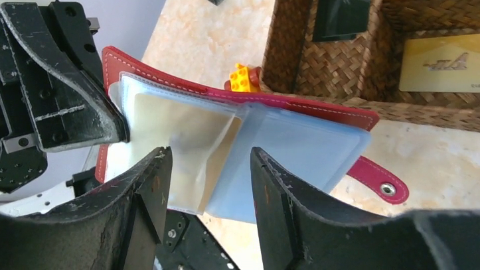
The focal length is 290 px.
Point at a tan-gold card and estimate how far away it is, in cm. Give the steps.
Pixel: (449, 64)
Endpoints: (448, 36), (448, 91)
Apparent span = 91 - 36 = 55 px
Actual span: about 5.4 cm
Depth = focal length * actual span / apparent span = 290 * 5.4 / 55 = 28.5 cm
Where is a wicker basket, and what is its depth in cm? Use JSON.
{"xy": [433, 0], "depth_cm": 23.1}
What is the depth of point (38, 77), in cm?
19.0
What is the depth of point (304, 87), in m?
0.368
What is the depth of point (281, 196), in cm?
8.4
